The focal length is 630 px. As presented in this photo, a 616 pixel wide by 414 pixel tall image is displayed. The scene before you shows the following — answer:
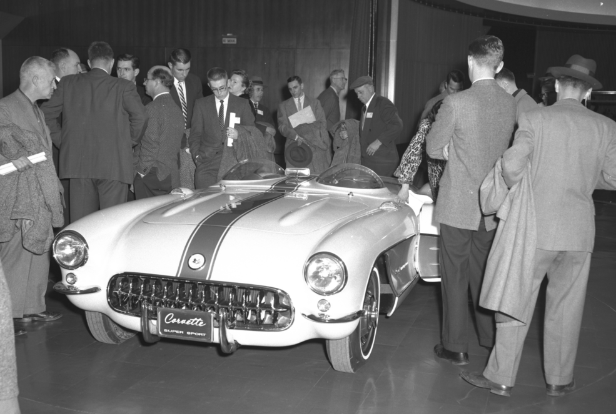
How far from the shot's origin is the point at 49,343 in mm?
3872

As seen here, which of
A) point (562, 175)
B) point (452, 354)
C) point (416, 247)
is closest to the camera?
point (562, 175)

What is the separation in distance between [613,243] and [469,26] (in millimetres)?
7831

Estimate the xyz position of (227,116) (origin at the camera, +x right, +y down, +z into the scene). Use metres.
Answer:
(-0.73, -0.82, 5.68)

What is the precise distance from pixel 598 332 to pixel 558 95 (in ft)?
6.39

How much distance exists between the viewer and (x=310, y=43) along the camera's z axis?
36.0ft

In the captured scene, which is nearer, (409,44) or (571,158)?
(571,158)

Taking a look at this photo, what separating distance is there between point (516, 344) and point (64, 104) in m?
3.58

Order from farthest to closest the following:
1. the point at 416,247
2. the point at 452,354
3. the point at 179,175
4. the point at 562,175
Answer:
the point at 179,175 > the point at 416,247 > the point at 452,354 > the point at 562,175

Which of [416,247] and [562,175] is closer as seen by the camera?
[562,175]

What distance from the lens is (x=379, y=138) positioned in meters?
6.49

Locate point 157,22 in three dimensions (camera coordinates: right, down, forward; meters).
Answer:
(-2.70, -3.31, 11.21)

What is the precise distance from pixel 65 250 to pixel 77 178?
1.42m

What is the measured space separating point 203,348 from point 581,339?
2.50 m

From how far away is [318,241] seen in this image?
321 cm

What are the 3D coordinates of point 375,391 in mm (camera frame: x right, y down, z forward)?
(349, 958, 3242)

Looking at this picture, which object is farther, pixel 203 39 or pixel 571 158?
pixel 203 39

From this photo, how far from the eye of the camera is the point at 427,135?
3.64m

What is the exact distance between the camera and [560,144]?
3082mm

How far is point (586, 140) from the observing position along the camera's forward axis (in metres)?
3.09

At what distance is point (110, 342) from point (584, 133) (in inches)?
116

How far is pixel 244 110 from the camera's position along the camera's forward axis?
5.76m

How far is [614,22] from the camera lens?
14.7 metres
